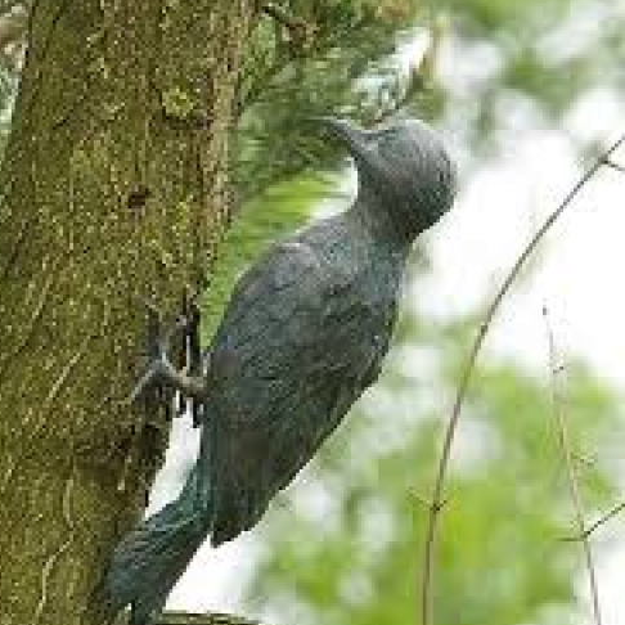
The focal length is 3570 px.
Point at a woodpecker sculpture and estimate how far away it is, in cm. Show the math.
Pixel: (288, 358)
Edges: (134, 624), (427, 126)
Size in the image = sqrt((427 - 134)^2 + (624 - 126)^2) = 578 px
True size ≈ 27.0 cm
Distance = focal length * true size / size in the image = 3570 * 27.0 / 578 = 166.8 cm
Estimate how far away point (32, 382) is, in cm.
168.4
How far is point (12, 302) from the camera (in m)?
1.69
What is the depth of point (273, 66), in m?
2.03
